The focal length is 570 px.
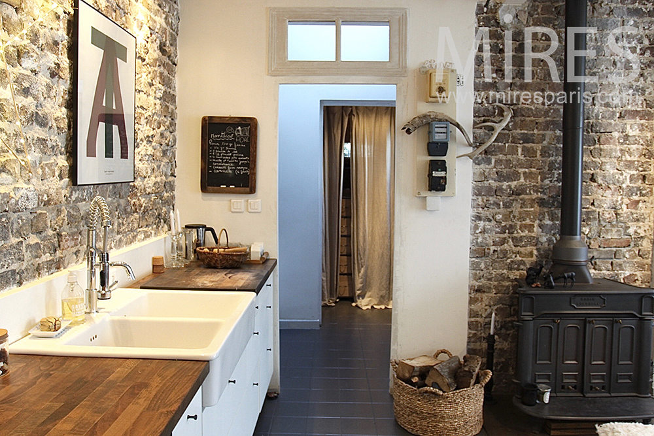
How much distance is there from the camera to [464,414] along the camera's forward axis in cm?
334

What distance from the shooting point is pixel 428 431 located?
3.34 meters

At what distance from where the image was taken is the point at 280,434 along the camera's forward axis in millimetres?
3297

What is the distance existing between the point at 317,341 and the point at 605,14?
3.40 meters

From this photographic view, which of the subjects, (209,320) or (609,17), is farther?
(609,17)

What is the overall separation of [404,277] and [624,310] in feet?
4.53

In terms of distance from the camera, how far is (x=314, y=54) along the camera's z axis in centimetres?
399

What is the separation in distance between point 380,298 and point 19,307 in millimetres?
4815

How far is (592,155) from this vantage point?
3857 millimetres

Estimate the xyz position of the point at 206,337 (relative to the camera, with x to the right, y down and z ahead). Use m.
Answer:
(-0.47, 0.46, 2.21)

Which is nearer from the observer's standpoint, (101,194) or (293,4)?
(101,194)

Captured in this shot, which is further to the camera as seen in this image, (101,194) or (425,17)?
(425,17)

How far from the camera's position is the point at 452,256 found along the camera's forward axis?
3.92 m

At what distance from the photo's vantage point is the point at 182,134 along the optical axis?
12.9 feet

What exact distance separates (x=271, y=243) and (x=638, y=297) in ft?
7.78

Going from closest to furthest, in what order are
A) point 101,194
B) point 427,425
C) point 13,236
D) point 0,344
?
1. point 0,344
2. point 13,236
3. point 101,194
4. point 427,425

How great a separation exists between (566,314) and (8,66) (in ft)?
10.6

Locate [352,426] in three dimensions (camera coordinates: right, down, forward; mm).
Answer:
(151, 1251, 3428)

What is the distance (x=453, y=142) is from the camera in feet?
12.6

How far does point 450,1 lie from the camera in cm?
383

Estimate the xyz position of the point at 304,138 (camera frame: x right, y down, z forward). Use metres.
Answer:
(-0.22, -0.77, 5.51)

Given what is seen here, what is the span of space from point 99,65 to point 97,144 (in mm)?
358

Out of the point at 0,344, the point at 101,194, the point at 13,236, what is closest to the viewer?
the point at 0,344
